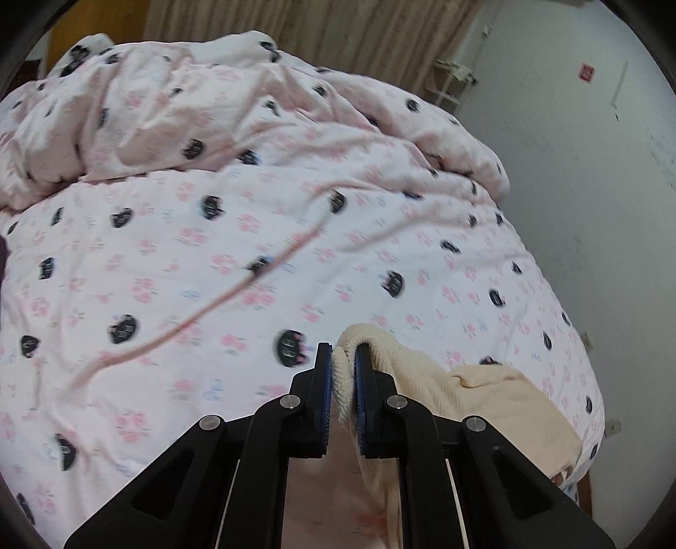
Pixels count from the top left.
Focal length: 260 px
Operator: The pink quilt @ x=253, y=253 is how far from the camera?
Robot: ~10.4 inches.
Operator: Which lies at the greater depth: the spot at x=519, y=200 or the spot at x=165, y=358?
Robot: The spot at x=519, y=200.
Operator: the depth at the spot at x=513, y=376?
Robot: ~7.8 inches.
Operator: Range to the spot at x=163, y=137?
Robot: ~9.5 inches.
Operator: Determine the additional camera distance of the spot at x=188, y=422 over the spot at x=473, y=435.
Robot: ~3.3 inches.
